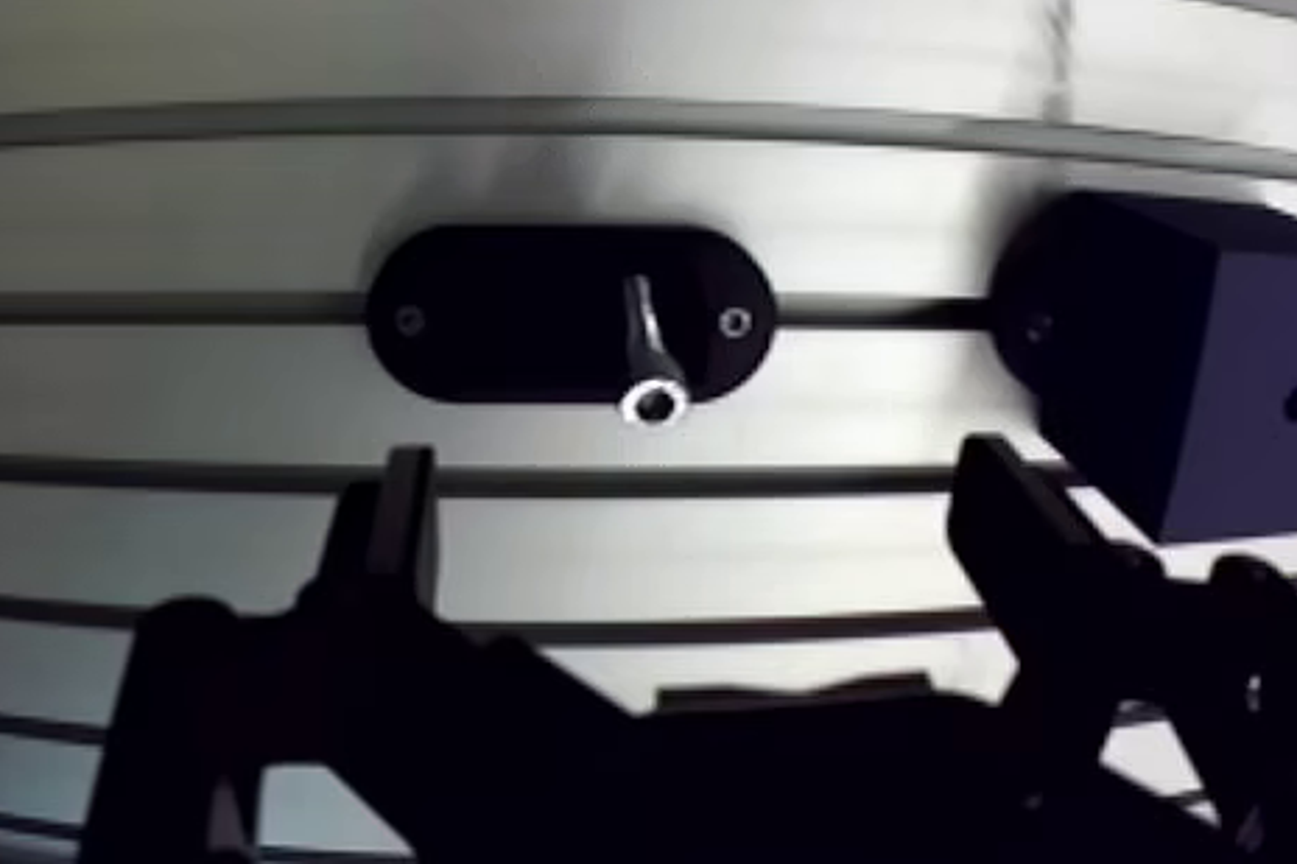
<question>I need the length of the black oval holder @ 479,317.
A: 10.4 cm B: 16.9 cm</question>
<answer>A</answer>
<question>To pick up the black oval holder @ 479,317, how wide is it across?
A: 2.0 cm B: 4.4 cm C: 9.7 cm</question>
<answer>B</answer>
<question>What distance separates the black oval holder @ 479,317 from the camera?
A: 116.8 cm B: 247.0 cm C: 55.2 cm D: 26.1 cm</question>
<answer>D</answer>
